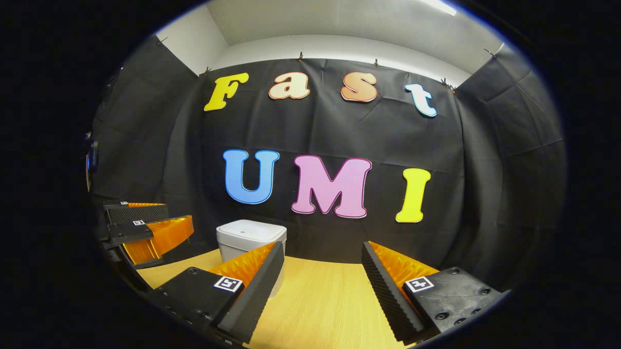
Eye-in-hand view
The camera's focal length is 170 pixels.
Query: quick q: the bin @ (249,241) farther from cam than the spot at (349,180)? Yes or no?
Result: No
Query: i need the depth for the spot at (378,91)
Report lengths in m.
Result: About 0.837 m
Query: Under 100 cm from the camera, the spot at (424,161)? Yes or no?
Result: Yes
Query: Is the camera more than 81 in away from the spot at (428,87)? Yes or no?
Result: No
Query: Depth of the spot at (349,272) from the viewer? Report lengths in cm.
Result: About 64.6 cm
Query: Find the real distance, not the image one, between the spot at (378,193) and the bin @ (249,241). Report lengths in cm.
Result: About 60.6 cm
